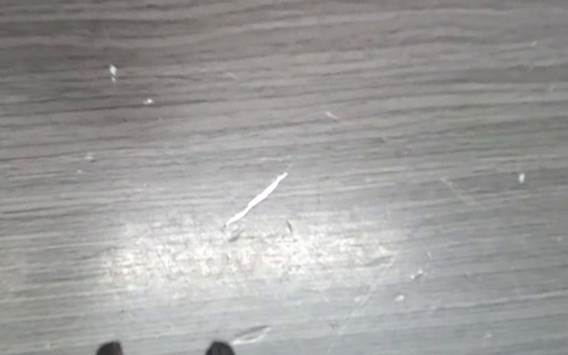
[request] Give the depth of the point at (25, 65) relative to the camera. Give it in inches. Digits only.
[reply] 4.4
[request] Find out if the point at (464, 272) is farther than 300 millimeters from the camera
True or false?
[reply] False.
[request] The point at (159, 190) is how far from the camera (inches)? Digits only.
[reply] 5.4
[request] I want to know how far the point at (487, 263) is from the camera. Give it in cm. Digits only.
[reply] 18.5
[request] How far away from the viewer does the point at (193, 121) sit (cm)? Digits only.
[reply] 13.2
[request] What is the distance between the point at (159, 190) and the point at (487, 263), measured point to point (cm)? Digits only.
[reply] 11.2
